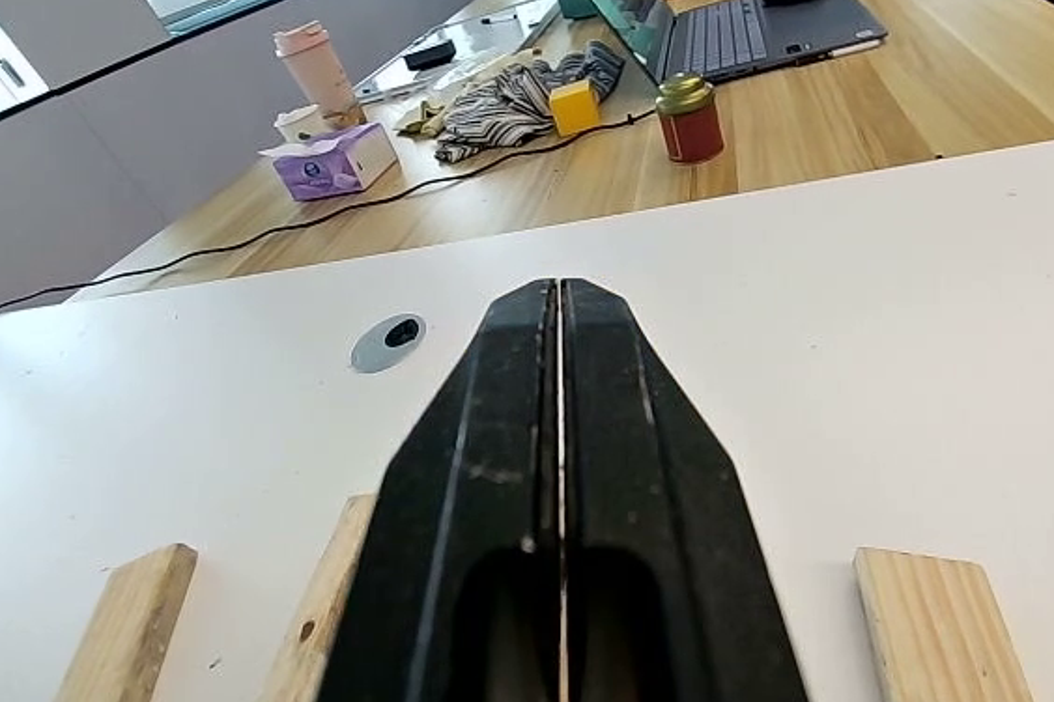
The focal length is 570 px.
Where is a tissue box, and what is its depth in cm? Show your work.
Position in the image: (333, 165)
Endpoints: (280, 178), (393, 150)
Size in pixels = √((393 - 280)² + (178 - 150)²) = 116 px
True size ≈ 15.1 cm
Depth = focal length · true size / size in pixels = 570 · 15.1 / 116 = 74.2 cm
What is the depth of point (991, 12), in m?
0.543
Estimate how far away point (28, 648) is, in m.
0.284
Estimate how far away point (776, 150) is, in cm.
47.0
